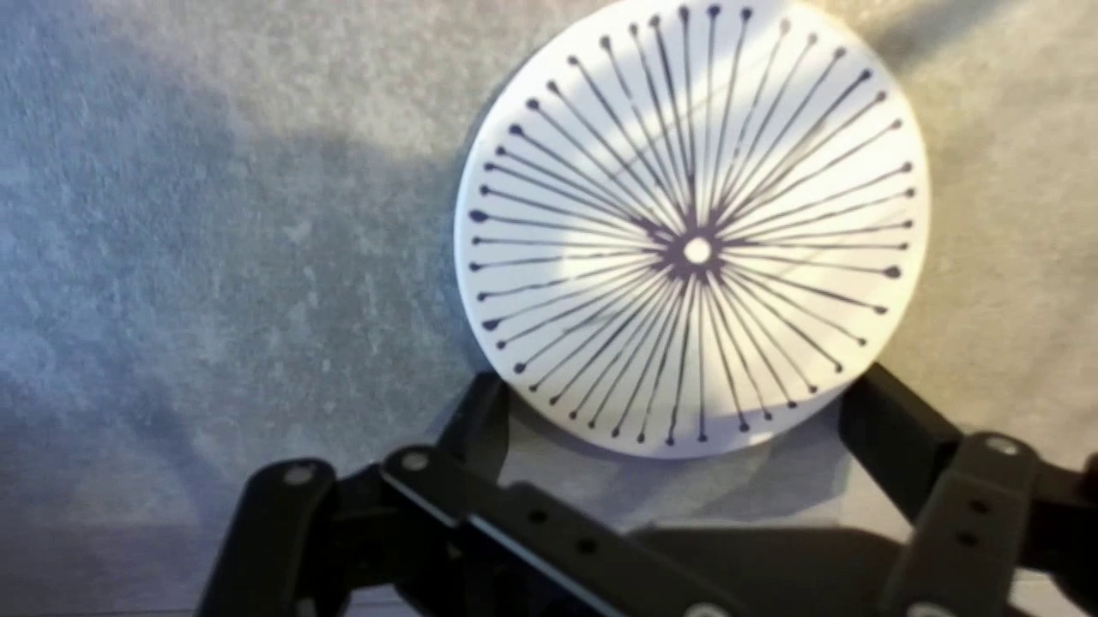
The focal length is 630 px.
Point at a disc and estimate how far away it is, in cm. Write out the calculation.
Position in the image: (691, 219)
Endpoints: (455, 226), (927, 232)
Size in pixels = √((927 − 455)² + (232 − 226)²) = 472 px
Actual size ≈ 10.4 cm
Distance from the camera = focal length × actual size ÷ size in pixels = 630 × 10.4 ÷ 472 = 13.9 cm
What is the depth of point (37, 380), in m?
0.147
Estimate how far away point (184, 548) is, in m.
0.163
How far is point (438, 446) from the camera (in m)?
0.117
